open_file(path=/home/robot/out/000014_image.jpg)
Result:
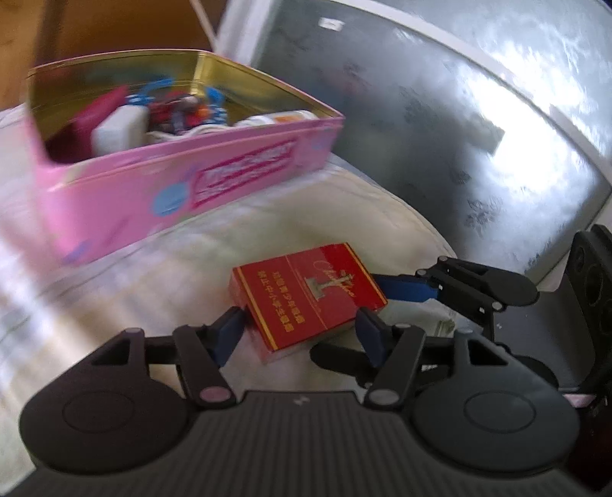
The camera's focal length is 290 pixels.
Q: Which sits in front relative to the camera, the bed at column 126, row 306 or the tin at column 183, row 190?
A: It looks like the bed is nearer.
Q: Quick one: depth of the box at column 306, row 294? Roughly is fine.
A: The box at column 306, row 294 sits about 6 in away.
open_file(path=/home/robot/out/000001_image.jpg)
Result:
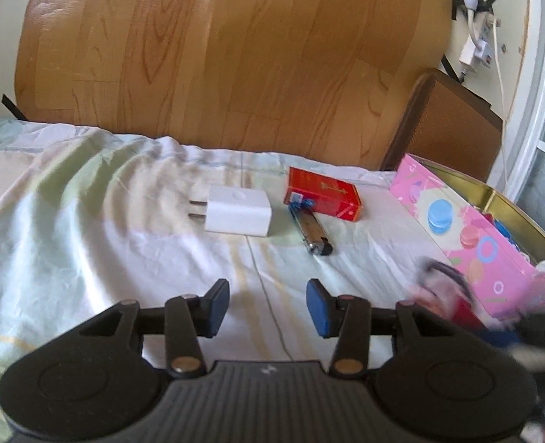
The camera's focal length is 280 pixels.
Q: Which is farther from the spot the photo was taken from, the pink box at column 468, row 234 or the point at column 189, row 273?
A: It's the pink box at column 468, row 234.
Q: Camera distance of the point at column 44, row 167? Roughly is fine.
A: 9 in or so.
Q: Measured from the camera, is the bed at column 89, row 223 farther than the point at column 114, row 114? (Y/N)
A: N
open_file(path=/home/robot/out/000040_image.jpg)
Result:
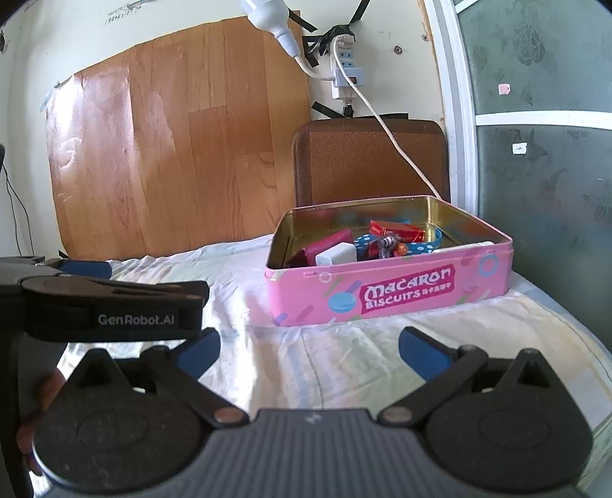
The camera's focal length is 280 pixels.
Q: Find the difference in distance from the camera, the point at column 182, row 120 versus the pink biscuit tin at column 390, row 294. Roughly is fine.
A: 9 in, approximately.
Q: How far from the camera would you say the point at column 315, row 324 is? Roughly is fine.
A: It's roughly 12 in from the lens.
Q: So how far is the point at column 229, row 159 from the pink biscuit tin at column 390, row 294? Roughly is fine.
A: Close to 19 in.
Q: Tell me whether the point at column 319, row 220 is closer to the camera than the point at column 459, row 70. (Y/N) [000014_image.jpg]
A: Y
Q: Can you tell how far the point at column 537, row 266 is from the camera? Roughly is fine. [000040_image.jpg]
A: I'd say 16 in.
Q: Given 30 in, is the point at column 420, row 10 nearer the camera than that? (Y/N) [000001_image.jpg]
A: Y
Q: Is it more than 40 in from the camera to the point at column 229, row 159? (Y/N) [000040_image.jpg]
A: N
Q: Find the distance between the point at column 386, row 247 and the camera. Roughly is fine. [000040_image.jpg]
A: Roughly 15 in from the viewpoint.
